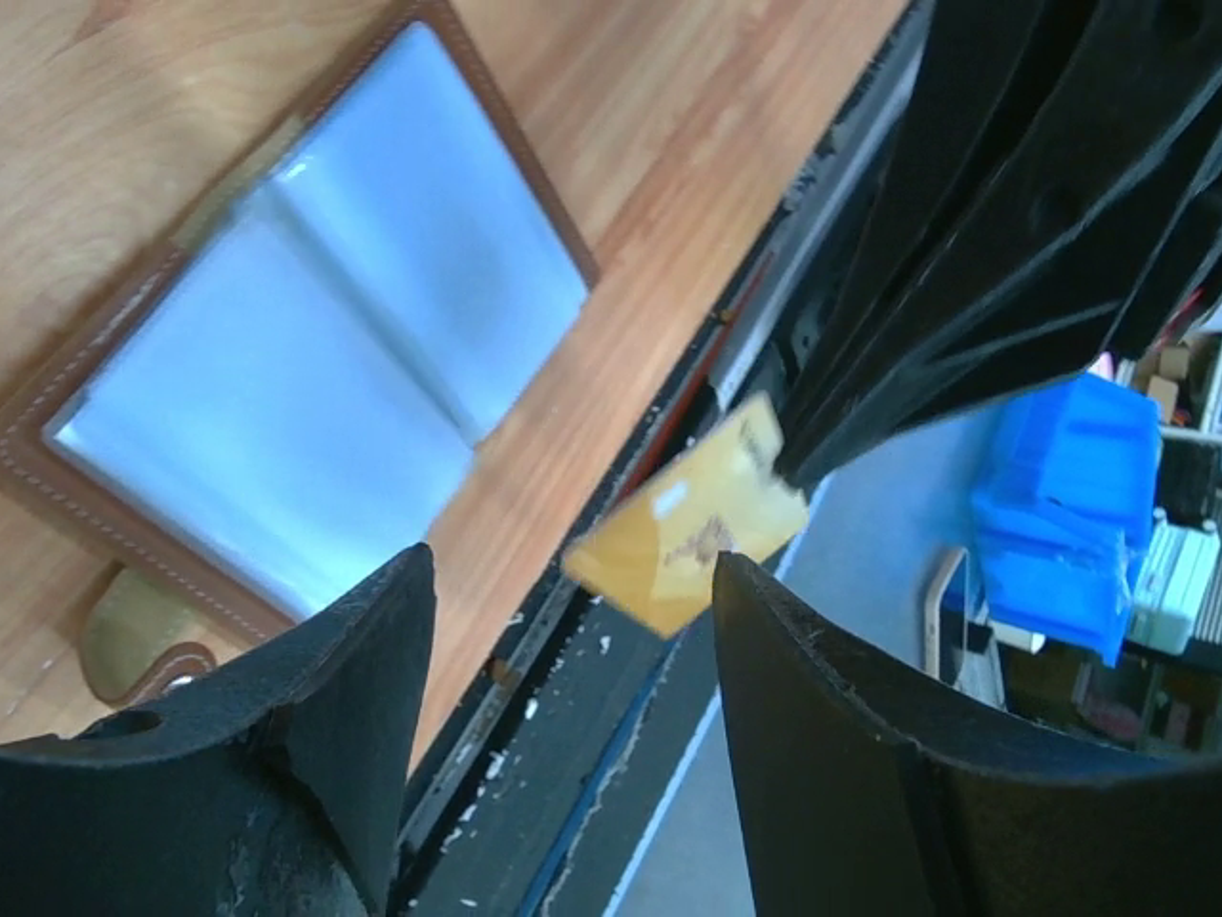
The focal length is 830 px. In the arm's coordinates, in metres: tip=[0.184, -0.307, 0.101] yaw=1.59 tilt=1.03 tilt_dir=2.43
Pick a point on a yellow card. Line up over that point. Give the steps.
Yellow card: pixel (715, 507)
Going straight down, the gripper lands at: (322, 489)
Offset right in the picture ≈ 0.044 m
Offset up in the picture ≈ 0.002 m
Picture right, in the arm's axes = (cos(yaw), sin(yaw)) = (cos(1.59), sin(1.59)) = (-0.019, 1.000)
Picture up, in the arm's axes = (-sin(yaw), cos(yaw)) = (-1.000, -0.019)
Move = offset right * picture right + offset up * picture up = 0.044 * (-0.019, 1.000) + 0.002 * (-1.000, -0.019) = (-0.003, 0.044) m
Goal = tip + move = (0.184, -0.307) + (-0.003, 0.044) = (0.181, -0.263) m
Distance to move = sqrt((-0.003)^2 + 0.044^2) = 0.044 m
Lined up to begin with (within 0.02 m)? 0.044 >= 0.02, so no
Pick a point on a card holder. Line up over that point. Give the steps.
Card holder: pixel (247, 425)
Going straight down, the gripper lands at: (322, 489)
Offset right in the picture ≈ -0.019 m
Offset up in the picture ≈ 0.017 m
Picture right, in the arm's axes = (cos(yaw), sin(yaw)) = (cos(1.59), sin(1.59)) = (-0.019, 1.000)
Picture up, in the arm's axes = (-sin(yaw), cos(yaw)) = (-1.000, -0.019)
Move = offset right * picture right + offset up * picture up = -0.019 * (-0.019, 1.000) + 0.017 * (-1.000, -0.019) = (-0.017, -0.019) m
Goal = tip + move = (0.184, -0.307) + (-0.017, -0.019) = (0.167, -0.326) m
Distance to move = sqrt((-0.017)^2 + (-0.019)^2) = 0.025 m
Lined up to begin with (within 0.02 m)? 0.025 >= 0.02, so no
